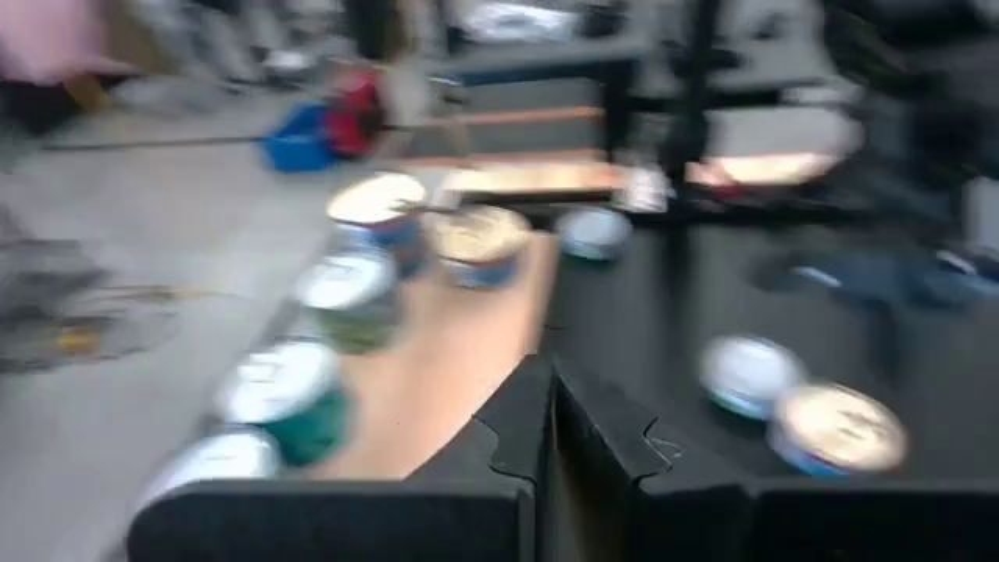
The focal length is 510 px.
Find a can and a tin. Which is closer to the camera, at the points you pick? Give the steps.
Can: at (283, 397), depth ~ 36.8 cm
Tin: at (837, 434), depth ~ 47.0 cm
Compare the depths: 36.8 < 47.0
Closer to the camera: can
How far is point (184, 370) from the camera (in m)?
1.980
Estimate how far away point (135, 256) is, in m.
2.667
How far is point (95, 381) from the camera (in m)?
2.014
